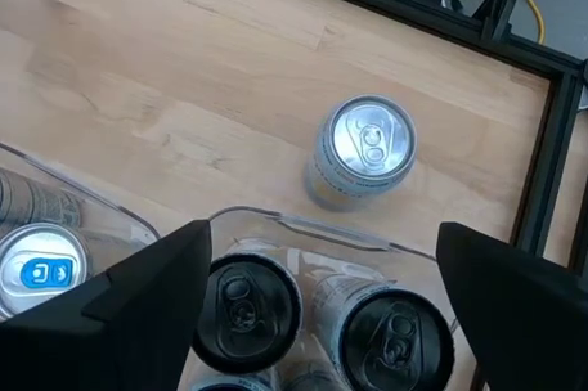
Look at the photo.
How should I move — left/right, up/down — so the gripper aims at the silver-topped soda can seen at (46, 256)?
A) 13.7 centimeters to the right; 6.6 centimeters up
B) 13.7 centimeters to the right; 6.6 centimeters down
C) 13.7 centimeters to the left; 6.6 centimeters down
D) 13.7 centimeters to the left; 6.6 centimeters up
C)
The silver-topped soda can seen at (46, 256) is how far from the camera?
A) 10.0 centimeters
B) 4.7 centimeters
C) 21.5 centimeters
D) 46.2 centimeters
C)
